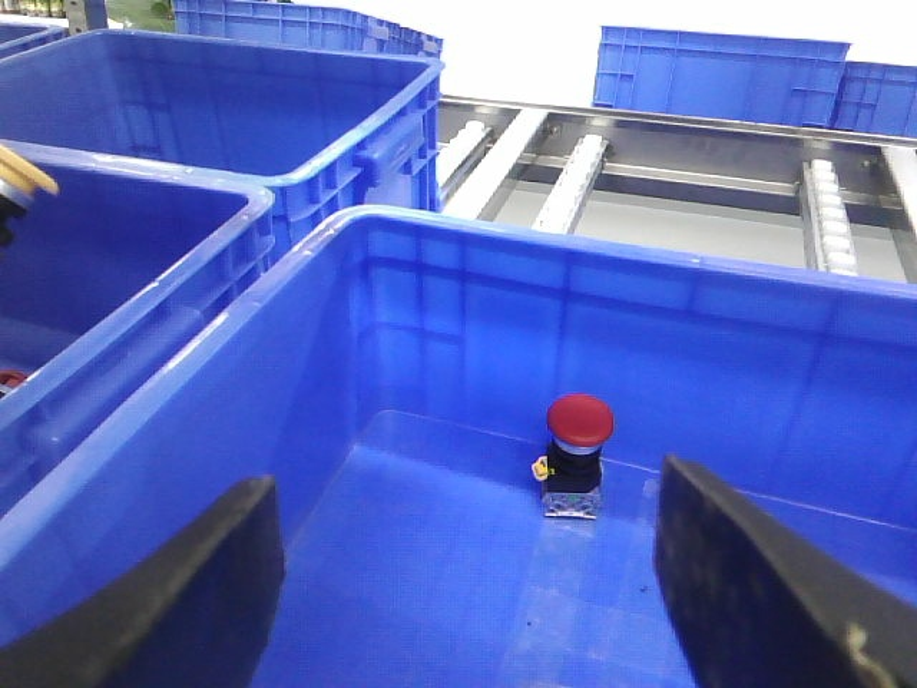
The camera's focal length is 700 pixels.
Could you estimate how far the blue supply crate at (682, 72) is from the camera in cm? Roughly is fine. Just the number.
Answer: 112
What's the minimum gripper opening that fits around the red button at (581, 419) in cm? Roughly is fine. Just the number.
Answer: 4
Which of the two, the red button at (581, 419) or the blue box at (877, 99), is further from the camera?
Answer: blue box
